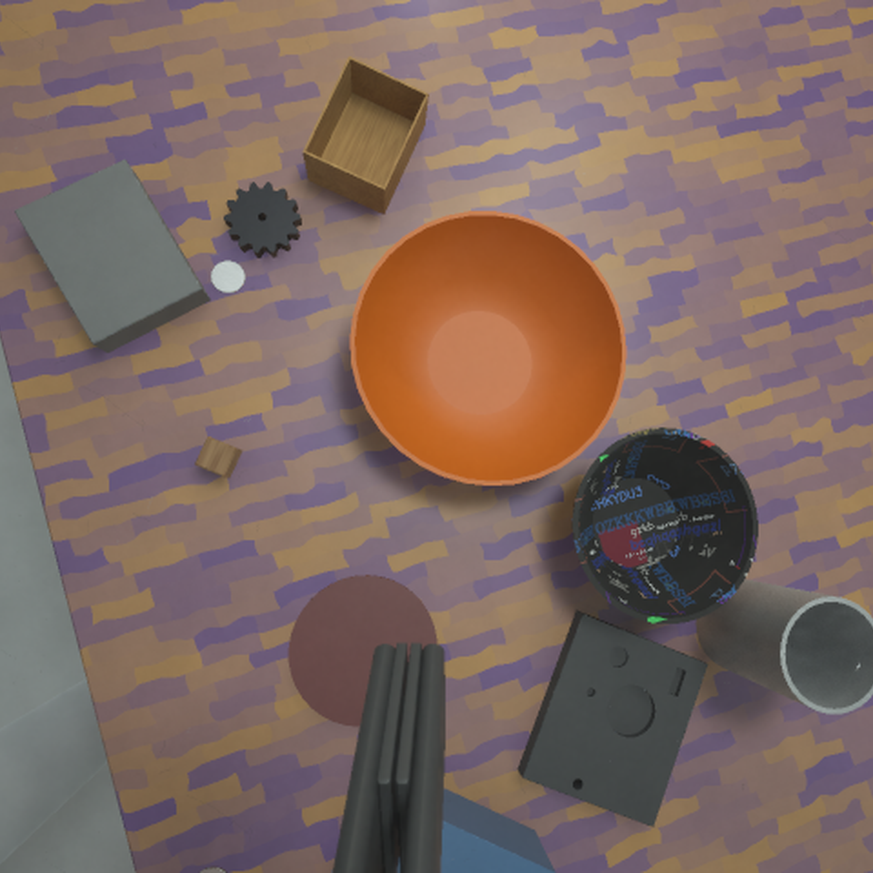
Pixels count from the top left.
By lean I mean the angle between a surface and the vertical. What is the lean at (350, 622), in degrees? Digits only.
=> 90
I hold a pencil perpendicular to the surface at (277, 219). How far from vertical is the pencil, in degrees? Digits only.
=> 1
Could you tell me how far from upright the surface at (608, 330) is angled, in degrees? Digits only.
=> 24
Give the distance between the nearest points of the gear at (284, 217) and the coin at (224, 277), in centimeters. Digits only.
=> 1.0
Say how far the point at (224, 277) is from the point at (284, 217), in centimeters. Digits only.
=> 6.0
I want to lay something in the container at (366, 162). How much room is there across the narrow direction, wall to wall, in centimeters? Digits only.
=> 5.6
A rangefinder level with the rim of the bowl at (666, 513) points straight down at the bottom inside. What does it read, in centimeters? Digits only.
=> 5.6
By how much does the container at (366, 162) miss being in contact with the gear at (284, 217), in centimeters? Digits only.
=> 1.9
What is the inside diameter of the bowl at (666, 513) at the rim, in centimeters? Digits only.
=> 12.0
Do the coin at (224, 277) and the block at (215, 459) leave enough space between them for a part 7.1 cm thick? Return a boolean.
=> True
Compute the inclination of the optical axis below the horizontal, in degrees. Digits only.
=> 82
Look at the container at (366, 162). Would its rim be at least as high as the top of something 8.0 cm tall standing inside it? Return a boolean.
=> False
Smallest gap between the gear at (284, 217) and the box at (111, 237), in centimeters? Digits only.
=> 3.4
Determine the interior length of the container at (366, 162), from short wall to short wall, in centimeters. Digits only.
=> 7.4
